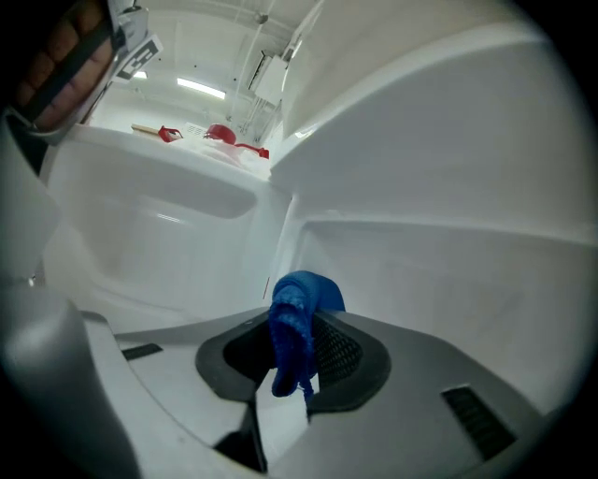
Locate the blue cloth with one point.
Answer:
(297,300)

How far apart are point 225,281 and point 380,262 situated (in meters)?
0.210

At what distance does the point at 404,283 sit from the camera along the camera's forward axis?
0.548ft

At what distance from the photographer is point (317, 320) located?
3.43 inches

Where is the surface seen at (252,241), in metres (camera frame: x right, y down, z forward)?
(-0.046, 0.004, 0.135)

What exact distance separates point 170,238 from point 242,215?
8.0cm

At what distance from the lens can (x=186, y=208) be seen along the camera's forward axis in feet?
0.381

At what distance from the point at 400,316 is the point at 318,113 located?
0.238m

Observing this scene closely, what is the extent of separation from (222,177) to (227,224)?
1.88 inches

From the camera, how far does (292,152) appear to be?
8.1cm

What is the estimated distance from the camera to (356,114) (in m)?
0.046

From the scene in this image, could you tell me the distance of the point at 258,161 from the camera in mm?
204

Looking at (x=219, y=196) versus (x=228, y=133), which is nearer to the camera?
(x=219, y=196)

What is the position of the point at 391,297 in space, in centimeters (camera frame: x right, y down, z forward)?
(13.3, 8.6, 17.4)

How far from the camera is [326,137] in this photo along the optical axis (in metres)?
0.064

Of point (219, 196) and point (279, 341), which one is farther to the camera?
point (219, 196)

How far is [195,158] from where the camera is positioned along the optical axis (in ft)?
0.313
